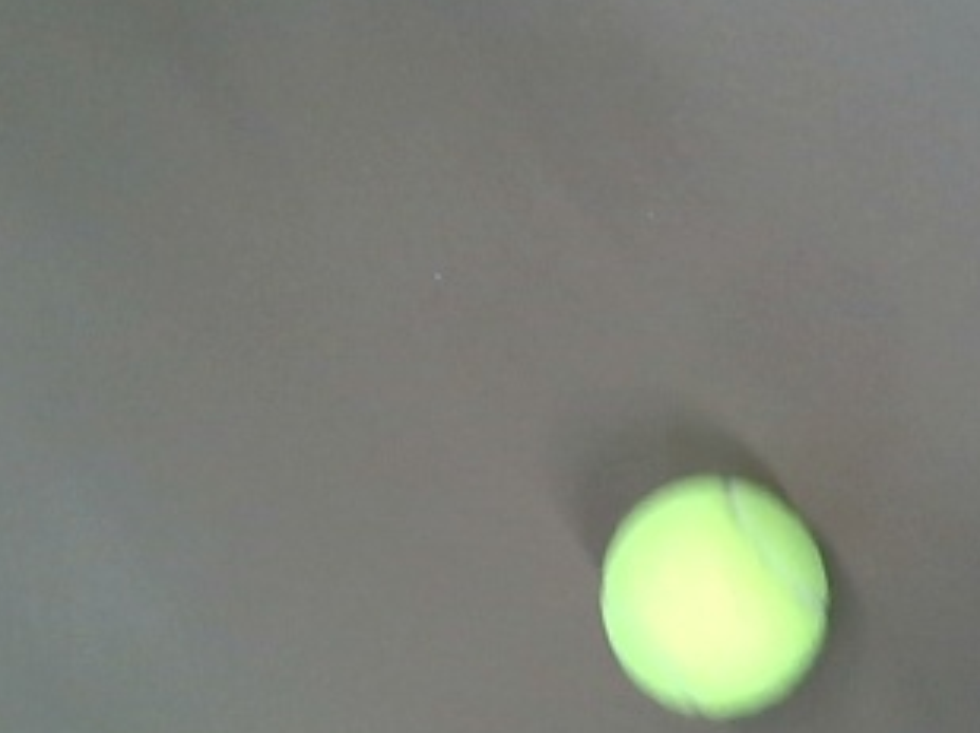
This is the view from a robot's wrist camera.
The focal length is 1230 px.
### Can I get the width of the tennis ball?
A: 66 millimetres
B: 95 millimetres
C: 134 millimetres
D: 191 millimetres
A

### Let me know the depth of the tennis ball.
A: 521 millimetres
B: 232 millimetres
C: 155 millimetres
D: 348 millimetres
D

